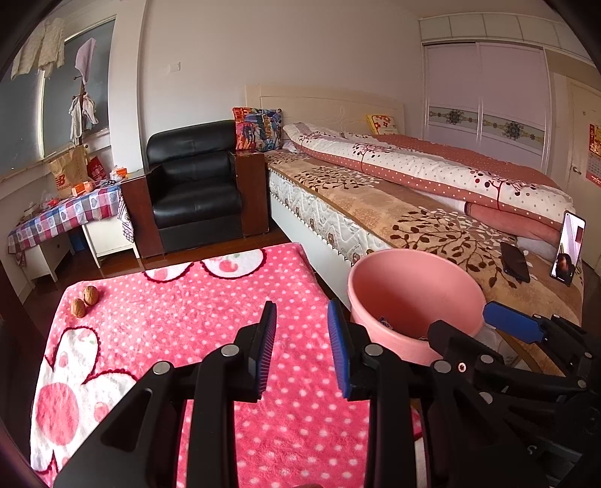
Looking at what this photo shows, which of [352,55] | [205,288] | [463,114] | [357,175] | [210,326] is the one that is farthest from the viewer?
[463,114]

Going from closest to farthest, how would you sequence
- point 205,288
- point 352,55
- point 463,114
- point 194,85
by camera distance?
1. point 205,288
2. point 194,85
3. point 352,55
4. point 463,114

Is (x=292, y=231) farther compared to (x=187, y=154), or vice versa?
(x=187, y=154)

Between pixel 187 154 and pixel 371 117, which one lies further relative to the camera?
pixel 371 117

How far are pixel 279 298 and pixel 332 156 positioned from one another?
3.208ft

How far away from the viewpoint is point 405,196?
69.4 cm

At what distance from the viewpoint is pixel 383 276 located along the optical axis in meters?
0.40

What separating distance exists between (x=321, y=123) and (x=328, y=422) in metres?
2.15

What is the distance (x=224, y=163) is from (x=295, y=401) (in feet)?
5.48

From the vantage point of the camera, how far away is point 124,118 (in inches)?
48.36

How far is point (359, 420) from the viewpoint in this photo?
0.17 meters

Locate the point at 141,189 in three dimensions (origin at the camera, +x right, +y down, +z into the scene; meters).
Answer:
(-0.917, -0.332, 1.072)

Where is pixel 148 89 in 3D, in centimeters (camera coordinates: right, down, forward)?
(-126.9, -131.2, 125.9)

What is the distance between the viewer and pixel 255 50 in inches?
56.58

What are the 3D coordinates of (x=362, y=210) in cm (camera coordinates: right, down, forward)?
(17.7, -10.5, 64.6)

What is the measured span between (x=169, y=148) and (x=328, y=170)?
1.27 meters

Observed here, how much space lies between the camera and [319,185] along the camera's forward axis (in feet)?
2.82

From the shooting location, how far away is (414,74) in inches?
80.02

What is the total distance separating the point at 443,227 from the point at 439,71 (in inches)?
116.72

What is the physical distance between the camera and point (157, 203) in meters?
1.18

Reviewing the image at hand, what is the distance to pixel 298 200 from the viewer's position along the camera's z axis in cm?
105.7

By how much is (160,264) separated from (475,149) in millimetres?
3204

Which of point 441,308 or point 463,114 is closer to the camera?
point 441,308
